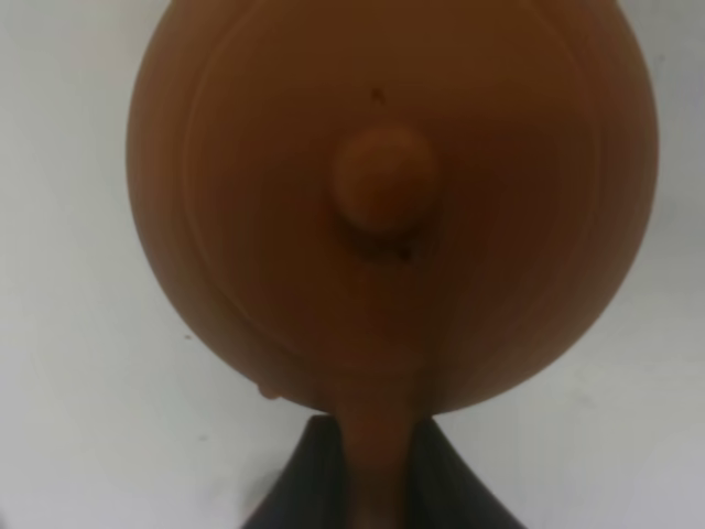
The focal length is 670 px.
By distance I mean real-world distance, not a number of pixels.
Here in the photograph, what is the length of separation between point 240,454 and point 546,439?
14.5 centimetres

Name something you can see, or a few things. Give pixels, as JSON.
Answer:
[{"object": "brown teapot", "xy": [386, 198]}]

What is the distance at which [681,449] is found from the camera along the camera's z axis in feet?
0.949

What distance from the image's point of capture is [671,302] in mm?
249

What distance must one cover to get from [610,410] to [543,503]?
2.96 inches

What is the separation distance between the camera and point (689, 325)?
0.828 ft

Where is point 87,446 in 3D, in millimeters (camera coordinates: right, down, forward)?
(-136, 96, 350)

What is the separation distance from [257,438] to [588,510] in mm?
164

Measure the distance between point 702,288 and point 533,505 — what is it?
0.507ft

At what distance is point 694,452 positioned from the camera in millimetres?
287

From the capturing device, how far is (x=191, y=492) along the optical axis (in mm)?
344

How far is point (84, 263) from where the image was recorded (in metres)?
0.296

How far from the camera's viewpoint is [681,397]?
0.899 ft

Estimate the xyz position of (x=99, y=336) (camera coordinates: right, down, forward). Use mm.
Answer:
(-116, 34, 313)

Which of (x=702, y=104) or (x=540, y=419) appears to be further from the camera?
(x=540, y=419)

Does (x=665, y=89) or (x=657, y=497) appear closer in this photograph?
(x=665, y=89)

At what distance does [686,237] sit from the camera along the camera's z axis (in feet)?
0.764
